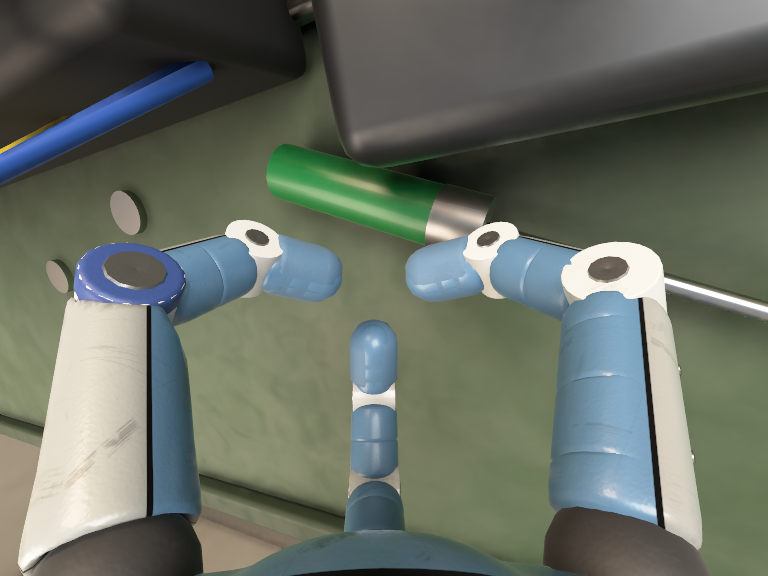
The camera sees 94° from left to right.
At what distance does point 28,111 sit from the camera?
14.0 cm

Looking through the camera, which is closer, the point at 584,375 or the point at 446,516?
the point at 584,375

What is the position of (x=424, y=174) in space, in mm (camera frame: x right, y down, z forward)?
(18, -50, 158)

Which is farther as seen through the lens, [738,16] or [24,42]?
[24,42]

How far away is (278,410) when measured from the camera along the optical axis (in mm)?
256

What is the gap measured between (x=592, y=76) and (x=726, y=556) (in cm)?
21.2

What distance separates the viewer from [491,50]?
88mm

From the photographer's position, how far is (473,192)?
0.137 meters

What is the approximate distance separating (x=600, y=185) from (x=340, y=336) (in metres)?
0.146

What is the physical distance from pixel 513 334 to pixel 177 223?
0.217 meters

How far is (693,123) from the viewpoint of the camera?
0.117m

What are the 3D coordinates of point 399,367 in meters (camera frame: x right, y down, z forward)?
(0.009, 0.044, 0.199)

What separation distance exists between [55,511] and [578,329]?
8.2 cm

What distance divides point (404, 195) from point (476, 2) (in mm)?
64

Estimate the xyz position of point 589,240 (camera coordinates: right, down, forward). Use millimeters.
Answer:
(80, -19, 140)

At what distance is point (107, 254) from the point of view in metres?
0.069

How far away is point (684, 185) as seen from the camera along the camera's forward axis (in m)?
0.123

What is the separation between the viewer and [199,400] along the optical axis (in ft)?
0.969

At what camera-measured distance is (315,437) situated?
249 mm

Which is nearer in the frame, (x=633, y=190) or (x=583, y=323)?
(x=583, y=323)

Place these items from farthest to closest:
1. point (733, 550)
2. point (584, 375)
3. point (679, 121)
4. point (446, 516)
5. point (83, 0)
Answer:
point (446, 516) → point (733, 550) → point (679, 121) → point (83, 0) → point (584, 375)

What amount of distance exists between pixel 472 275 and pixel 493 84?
0.162 feet

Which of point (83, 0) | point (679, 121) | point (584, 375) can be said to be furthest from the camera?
point (679, 121)
